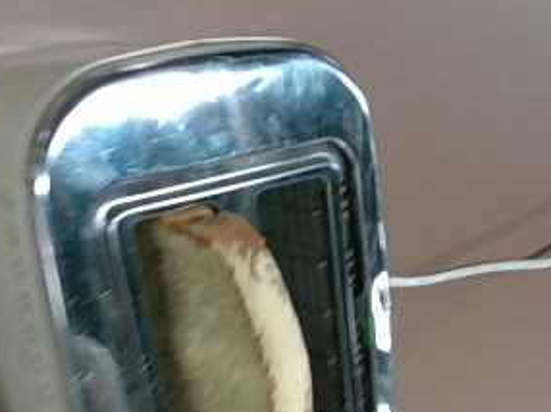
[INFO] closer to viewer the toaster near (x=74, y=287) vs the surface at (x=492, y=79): toaster near (x=74, y=287)
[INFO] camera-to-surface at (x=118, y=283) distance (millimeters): 272
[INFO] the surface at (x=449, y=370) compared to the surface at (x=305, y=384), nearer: surface at (x=305, y=384)
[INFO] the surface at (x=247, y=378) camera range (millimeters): 269
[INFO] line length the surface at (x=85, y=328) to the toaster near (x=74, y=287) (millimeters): 16
